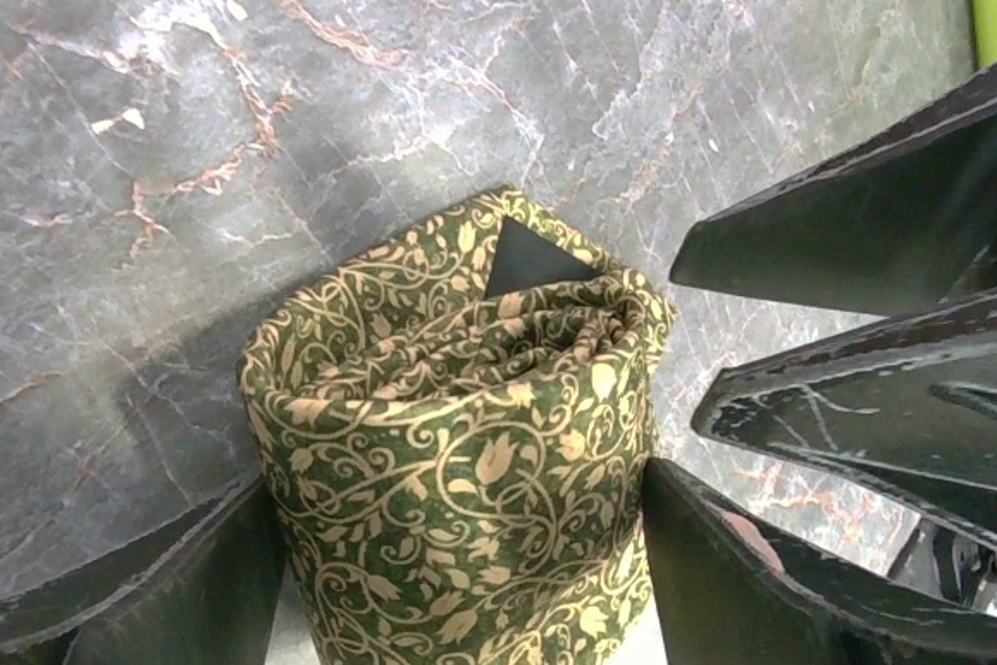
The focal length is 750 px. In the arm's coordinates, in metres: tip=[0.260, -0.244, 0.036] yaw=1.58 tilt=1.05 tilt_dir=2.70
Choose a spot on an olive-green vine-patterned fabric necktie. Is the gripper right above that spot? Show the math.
Olive-green vine-patterned fabric necktie: pixel (453, 416)
Spot straight below the gripper: (463, 477)
Gap right in the picture ≈ -0.027 m
Gap up in the picture ≈ 0.013 m
Picture right, in the arm's axes = (cos(yaw), sin(yaw)) = (cos(1.58), sin(1.58)) = (-0.009, 1.000)
Picture up, in the arm's axes = (-sin(yaw), cos(yaw)) = (-1.000, -0.009)
Move = gap right × picture right + gap up × picture up = -0.027 × (-0.009, 1.000) + 0.013 × (-1.000, -0.009) = (-0.013, -0.027) m
New position = tip + move = (0.260, -0.244) + (-0.013, -0.027) = (0.247, -0.271) m
Length of the move = √((-0.013)² + (-0.027)²) = 0.030 m
Lined up (within 0.02 m)? 0.030 ≥ 0.02, so no
